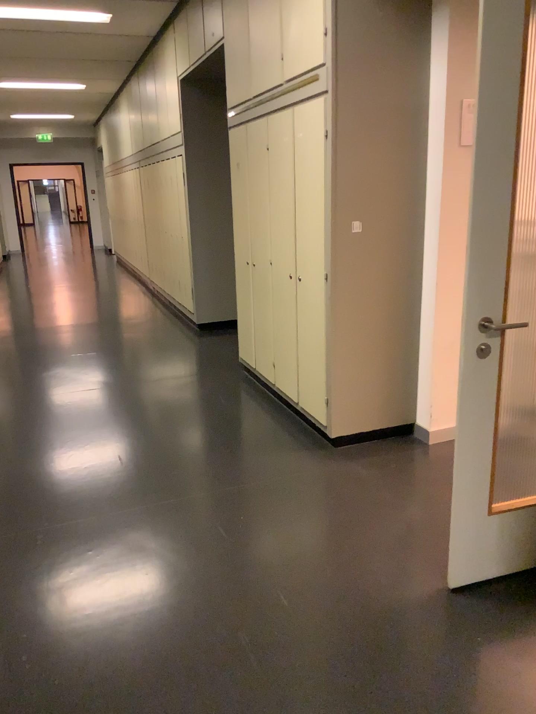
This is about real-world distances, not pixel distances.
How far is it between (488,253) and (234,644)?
4.83 ft

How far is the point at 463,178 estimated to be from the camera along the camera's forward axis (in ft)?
9.76

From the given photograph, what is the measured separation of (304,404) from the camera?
3.54 m

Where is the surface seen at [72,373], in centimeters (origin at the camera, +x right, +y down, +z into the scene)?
(-155, 20, 473)

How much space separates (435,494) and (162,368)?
269cm

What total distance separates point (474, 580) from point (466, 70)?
2298mm

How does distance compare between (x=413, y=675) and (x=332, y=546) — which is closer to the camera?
(x=413, y=675)

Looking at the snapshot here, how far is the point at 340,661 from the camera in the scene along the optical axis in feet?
5.97

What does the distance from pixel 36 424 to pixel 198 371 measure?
54.2 inches

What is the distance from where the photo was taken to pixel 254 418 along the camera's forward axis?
3.77 meters

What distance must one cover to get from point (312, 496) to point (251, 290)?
1.86 metres

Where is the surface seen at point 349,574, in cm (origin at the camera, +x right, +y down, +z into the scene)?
(31, 85, 222)

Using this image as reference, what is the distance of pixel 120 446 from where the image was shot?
339 cm

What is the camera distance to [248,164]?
4.01 m

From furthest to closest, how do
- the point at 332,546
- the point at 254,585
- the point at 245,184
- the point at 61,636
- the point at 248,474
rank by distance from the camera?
the point at 245,184, the point at 248,474, the point at 332,546, the point at 254,585, the point at 61,636

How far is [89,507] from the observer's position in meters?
2.74

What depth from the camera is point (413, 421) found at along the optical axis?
344 cm

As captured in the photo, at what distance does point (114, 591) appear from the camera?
2.16 m

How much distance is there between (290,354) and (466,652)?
2082 mm

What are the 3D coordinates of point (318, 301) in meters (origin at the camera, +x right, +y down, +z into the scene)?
(0.28, -0.26, 3.20)

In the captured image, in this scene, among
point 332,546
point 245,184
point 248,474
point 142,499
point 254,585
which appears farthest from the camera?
point 245,184

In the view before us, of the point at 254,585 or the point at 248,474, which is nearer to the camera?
the point at 254,585

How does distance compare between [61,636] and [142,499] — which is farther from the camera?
[142,499]
